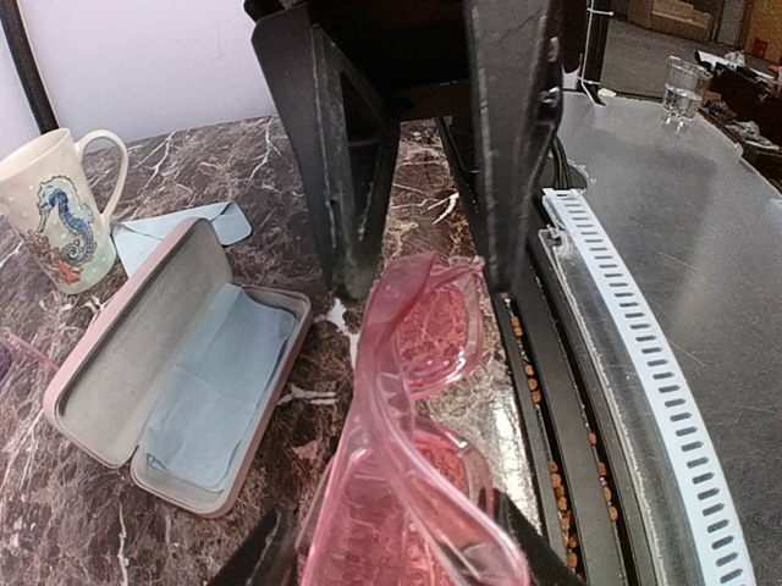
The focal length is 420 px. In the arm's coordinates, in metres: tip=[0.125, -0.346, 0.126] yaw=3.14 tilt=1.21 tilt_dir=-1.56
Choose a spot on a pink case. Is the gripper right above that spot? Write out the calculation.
Pink case: at (102, 393)
Going straight down, the gripper lands at: (401, 574)
Offset right in the picture ≈ -0.156 m
Offset up in the picture ≈ 0.069 m
Picture right, in the arm's axes = (cos(yaw), sin(yaw)) = (cos(3.14), sin(3.14)) = (-1.000, 0.002)
Picture up, in the arm's axes = (-sin(yaw), cos(yaw)) = (-0.002, -1.000)
Move = offset right × picture right + offset up × picture up = -0.156 × (-1.000, 0.002) + 0.069 × (-0.002, -1.000) = (0.156, -0.069) m
Goal = tip + move = (0.125, -0.346) + (0.156, -0.069) = (0.281, -0.415) m
Distance to move = √(0.156² + (-0.069)²) = 0.171 m
Lined up (within 0.02 m)? 0.171 ≥ 0.02, so no
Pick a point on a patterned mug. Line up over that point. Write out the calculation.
Patterned mug: at (47, 202)
Going straight down, the gripper lands at: (401, 574)
Offset right in the picture ≈ -0.278 m
Offset up in the picture ≈ 0.216 m
Picture right, in the arm's axes = (cos(yaw), sin(yaw)) = (cos(3.14), sin(3.14)) = (-1.000, 0.002)
Picture up, in the arm's axes = (-sin(yaw), cos(yaw)) = (-0.002, -1.000)
Move = offset right × picture right + offset up × picture up = -0.278 × (-1.000, 0.002) + 0.216 × (-0.002, -1.000) = (0.278, -0.217) m
Goal = tip + move = (0.125, -0.346) + (0.278, -0.217) = (0.403, -0.563) m
Distance to move = √(0.278² + (-0.217)²) = 0.353 m
Already lined up (within 0.02 m)? 0.353 ≥ 0.02, so no
